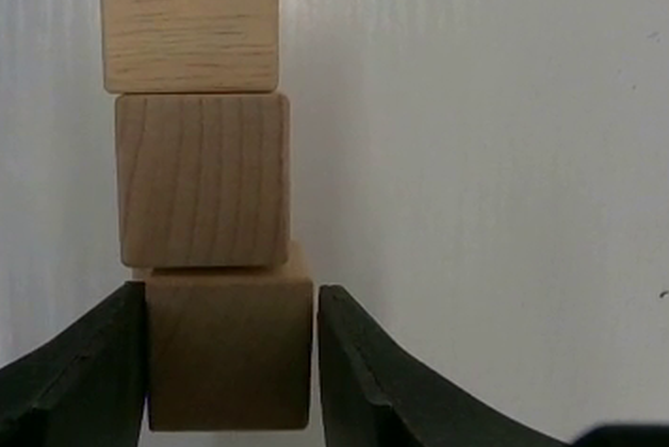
> Is the measured width of the orange-brown block at (230, 332) above 6 centimeters?
(A) Yes
(B) No
(B) No
> Should the orange-brown block at (230, 332) go left or right if it is to be horizontally centred in this photo?
(A) left
(B) right
(B) right
